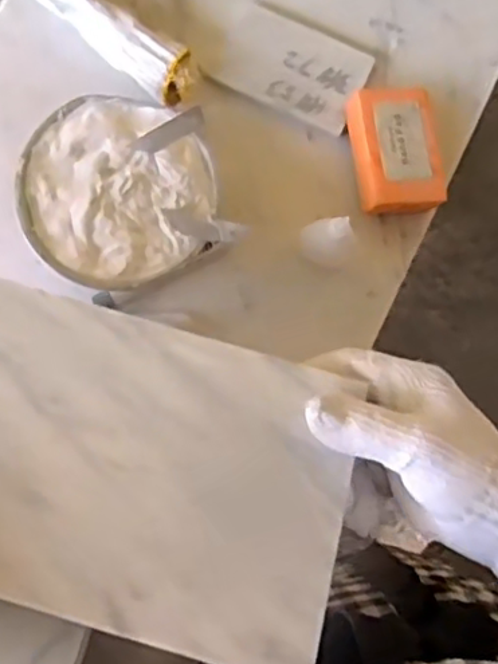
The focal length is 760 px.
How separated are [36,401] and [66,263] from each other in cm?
17.1

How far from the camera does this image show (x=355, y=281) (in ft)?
1.971

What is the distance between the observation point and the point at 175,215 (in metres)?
0.543

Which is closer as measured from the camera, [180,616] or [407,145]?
[180,616]

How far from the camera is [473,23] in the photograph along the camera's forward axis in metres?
0.635

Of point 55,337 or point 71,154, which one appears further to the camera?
point 71,154

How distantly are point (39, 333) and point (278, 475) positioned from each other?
0.144 m

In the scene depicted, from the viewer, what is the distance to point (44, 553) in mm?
364

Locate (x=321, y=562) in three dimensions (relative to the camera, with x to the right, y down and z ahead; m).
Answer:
(0.034, 0.112, 0.383)

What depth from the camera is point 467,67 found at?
24.91 inches

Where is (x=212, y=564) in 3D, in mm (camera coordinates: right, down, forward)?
(-18, 110, 371)

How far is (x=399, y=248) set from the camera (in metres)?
0.605

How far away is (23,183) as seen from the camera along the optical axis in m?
0.535

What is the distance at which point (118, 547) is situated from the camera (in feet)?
1.216

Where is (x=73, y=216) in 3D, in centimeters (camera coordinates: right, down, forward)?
(-12.8, -8.4, 53.4)

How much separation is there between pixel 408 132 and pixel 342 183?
6.3 centimetres

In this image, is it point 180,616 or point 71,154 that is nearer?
point 180,616

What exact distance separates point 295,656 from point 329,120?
403mm

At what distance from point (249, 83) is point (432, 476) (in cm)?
35.7

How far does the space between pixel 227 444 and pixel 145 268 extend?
0.192m

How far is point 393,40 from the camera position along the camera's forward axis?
629 millimetres
